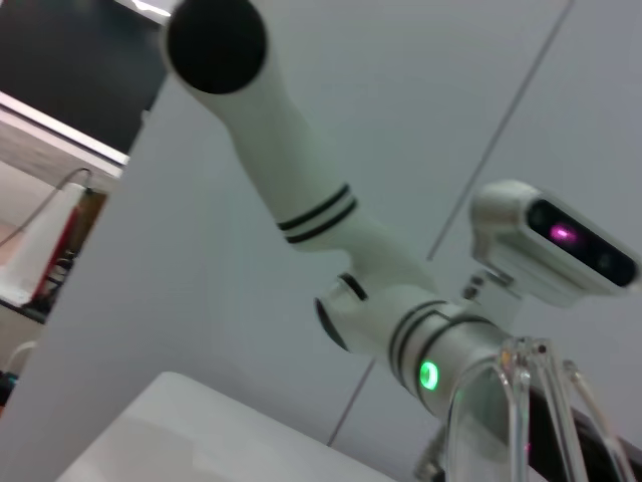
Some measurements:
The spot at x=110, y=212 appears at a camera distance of 65.5cm.
